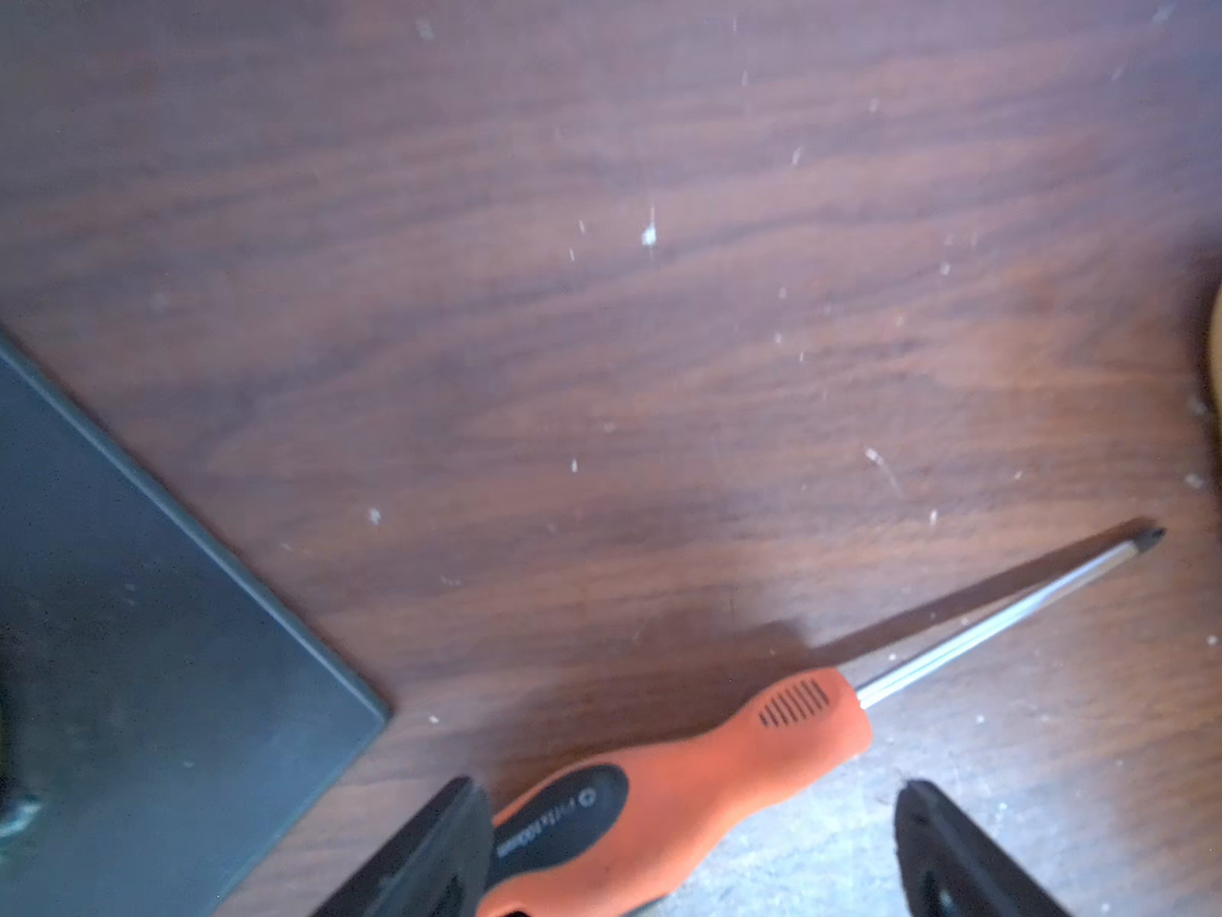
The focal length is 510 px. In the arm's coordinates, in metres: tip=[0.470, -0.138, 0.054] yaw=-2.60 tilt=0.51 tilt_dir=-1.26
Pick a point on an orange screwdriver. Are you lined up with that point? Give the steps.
Orange screwdriver: at (744, 738)
Where the gripper would land: (674, 739)
Gap right in the picture ~ 0.015 m
Gap up in the picture ~ 0.000 m
Picture right, in the arm's axes = (cos(yaw), sin(yaw)) = (cos(-2.60), sin(-2.60)) = (-0.857, -0.516)
Picture up, in the arm's axes = (-sin(yaw), cos(yaw)) = (0.516, -0.857)
Move = gap right * picture right + gap up * picture up = 0.015 * (-0.857, -0.516) + 0.000 * (0.516, -0.857) = (-0.013, -0.008) m
Target = tip + move = (0.470, -0.138) + (-0.013, -0.008) = (0.457, -0.146) m
Length of the move = sqrt((-0.013)**2 + (-0.008)**2) = 0.015 m
Lined up (within 0.02 m)? 0.015 < 0.02, so yes
